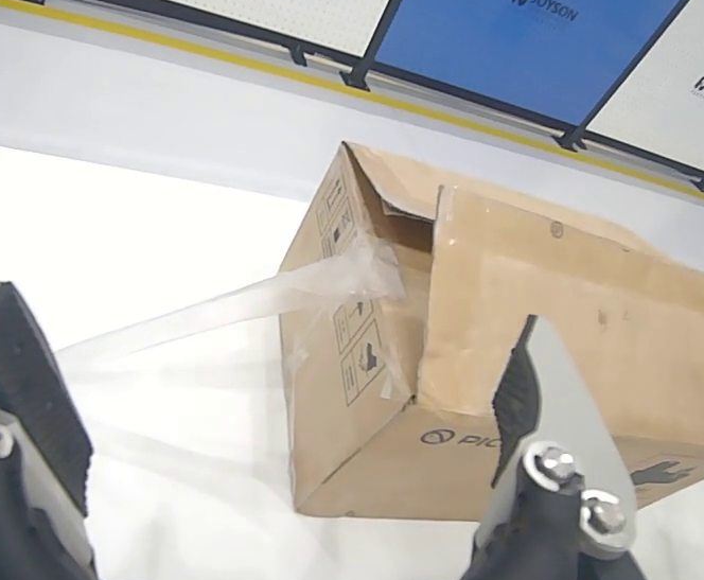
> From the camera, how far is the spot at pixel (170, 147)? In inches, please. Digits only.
64.1
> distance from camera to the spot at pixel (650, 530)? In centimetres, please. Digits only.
50.2
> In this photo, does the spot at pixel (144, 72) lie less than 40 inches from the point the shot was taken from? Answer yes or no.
no
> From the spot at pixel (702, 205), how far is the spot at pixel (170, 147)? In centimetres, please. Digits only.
345.5
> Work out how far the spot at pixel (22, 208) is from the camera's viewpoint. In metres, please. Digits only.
0.419
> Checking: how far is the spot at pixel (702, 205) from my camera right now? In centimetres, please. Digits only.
355.8
